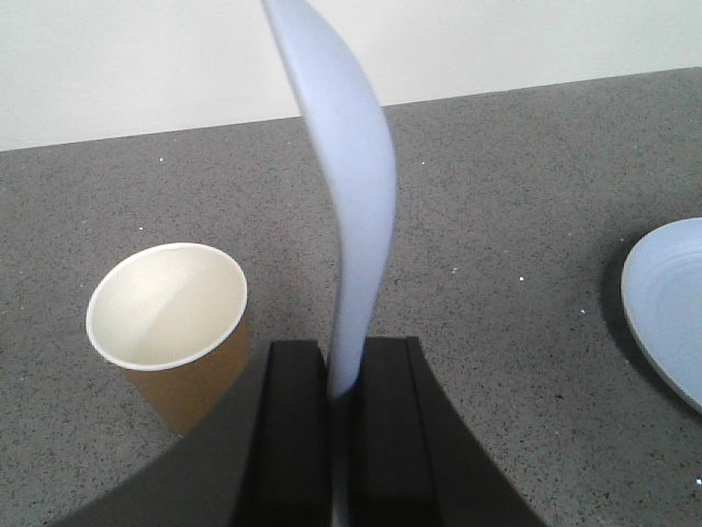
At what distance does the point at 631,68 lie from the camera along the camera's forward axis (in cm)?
71.6

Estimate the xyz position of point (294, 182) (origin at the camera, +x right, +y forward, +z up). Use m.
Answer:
(-0.047, 0.579, 0.063)

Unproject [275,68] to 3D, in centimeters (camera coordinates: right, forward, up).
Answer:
(-7.1, 61.1, 19.5)

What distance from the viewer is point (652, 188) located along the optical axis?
0.564 meters

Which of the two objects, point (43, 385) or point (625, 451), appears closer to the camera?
point (625, 451)

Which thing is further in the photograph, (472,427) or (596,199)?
(596,199)

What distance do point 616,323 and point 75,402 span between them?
1.396 feet

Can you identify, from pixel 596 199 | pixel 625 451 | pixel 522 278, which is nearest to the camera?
pixel 625 451

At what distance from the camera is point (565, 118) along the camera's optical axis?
0.655 meters

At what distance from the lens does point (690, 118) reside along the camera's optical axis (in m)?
0.652

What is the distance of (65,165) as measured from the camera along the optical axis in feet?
1.992

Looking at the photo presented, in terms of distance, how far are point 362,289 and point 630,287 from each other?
0.407 meters

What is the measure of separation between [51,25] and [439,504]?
1.978ft

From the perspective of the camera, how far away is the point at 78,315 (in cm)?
46.3

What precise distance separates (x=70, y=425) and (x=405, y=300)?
0.893ft

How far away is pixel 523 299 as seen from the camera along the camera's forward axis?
463 mm

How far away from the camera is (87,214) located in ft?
1.805

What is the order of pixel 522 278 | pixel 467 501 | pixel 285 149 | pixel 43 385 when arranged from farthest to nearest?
pixel 285 149 → pixel 522 278 → pixel 43 385 → pixel 467 501

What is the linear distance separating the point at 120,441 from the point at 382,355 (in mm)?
341

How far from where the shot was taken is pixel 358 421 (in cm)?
9.0

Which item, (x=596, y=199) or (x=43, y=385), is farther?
(x=596, y=199)

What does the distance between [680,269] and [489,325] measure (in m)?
0.165

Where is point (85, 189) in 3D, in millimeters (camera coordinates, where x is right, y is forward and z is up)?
(-269, 578, 56)
